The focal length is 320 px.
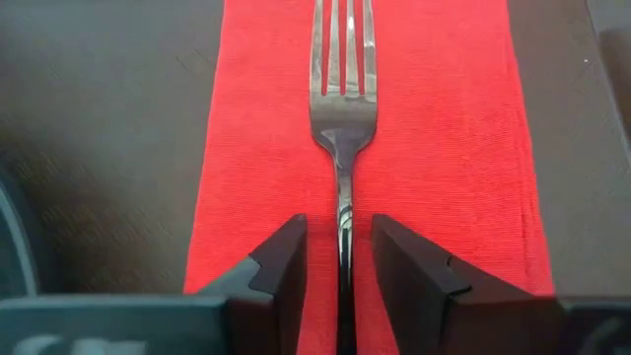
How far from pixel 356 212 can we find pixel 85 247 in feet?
0.34

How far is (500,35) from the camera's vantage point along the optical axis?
4.81 inches

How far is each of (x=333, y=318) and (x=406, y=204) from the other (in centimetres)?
4.4

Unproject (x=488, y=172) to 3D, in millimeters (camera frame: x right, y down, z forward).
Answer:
(60, -2, 109)

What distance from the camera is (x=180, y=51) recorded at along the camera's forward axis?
0.456ft

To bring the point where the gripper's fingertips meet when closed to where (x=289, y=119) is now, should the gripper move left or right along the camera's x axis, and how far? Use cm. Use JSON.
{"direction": "left", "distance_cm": 2.0}

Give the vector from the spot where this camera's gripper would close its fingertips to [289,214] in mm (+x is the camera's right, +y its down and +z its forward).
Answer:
(-20, -5, 3)

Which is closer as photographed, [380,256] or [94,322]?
[94,322]

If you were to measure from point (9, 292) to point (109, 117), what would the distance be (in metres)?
0.07

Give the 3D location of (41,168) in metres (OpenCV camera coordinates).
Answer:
(-0.111, -0.004, 0.128)

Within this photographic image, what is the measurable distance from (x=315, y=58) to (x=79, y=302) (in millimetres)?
112

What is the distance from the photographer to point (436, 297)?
0.06 metres

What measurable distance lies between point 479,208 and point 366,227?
38 millimetres

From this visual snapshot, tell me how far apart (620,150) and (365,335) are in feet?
0.35

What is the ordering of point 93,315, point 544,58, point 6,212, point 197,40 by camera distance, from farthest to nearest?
point 197,40 > point 544,58 > point 6,212 > point 93,315

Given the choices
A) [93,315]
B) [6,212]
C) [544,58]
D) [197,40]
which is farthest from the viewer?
[197,40]

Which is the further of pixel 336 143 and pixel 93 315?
pixel 336 143

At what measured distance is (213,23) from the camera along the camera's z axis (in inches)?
5.56

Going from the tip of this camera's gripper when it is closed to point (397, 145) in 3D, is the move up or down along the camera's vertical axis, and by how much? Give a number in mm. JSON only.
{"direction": "up", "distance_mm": 30}

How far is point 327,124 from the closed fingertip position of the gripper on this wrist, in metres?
0.04

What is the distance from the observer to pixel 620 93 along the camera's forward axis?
112mm

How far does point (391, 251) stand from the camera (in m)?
0.09

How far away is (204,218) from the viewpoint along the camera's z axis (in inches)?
4.56

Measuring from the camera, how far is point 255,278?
0.204 feet

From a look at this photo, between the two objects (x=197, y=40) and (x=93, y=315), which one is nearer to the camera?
(x=93, y=315)

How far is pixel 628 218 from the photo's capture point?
0.339 feet

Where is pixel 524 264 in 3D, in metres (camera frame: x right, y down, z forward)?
(0.067, 0.028, 0.101)
